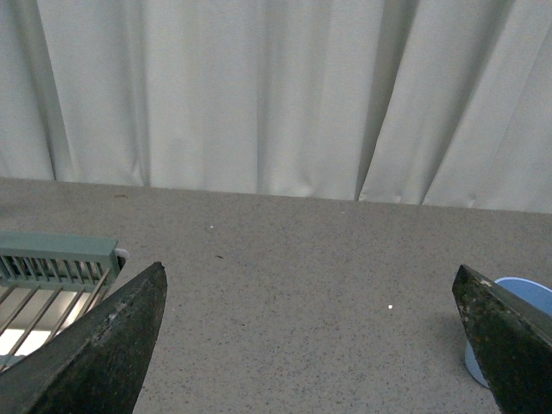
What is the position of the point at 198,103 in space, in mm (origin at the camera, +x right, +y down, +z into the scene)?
(-126, -180, 565)

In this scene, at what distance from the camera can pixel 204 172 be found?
0.640 m

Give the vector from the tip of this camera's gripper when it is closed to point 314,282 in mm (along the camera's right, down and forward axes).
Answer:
(43, 78, 375)

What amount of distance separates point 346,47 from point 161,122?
0.324 metres

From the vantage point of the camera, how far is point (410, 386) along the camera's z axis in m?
0.361

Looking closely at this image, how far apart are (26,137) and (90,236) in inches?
9.63

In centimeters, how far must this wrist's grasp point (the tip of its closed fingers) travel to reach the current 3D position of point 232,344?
32.0

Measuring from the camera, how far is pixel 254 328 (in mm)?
408

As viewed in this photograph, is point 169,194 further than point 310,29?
Yes

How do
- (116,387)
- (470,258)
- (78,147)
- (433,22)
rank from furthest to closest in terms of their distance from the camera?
1. (78,147)
2. (470,258)
3. (433,22)
4. (116,387)

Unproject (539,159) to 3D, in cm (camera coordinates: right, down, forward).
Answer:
(46.4, -9.4, 59.9)

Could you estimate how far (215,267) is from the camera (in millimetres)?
490

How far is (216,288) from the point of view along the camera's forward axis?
457mm

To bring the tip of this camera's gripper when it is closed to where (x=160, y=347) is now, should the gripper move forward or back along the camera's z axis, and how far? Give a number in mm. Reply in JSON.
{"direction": "forward", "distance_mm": 278}

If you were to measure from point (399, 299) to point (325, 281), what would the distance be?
101mm

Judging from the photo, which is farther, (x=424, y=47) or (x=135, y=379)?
(x=424, y=47)

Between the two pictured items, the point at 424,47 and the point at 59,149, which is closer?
the point at 424,47

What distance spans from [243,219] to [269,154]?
128mm

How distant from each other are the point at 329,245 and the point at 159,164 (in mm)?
345

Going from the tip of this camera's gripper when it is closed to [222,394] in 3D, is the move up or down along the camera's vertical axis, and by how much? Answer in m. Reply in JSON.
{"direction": "down", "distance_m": 0.163}

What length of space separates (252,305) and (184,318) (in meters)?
0.084

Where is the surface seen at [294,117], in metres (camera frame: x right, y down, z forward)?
(0.032, -0.159, 0.577)

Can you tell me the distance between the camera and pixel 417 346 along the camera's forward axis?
0.402 metres

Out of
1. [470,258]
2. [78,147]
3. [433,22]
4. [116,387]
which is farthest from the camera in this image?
[78,147]

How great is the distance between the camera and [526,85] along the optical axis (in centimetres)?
53.3

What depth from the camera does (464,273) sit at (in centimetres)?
9.4

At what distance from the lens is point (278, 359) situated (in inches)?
14.83
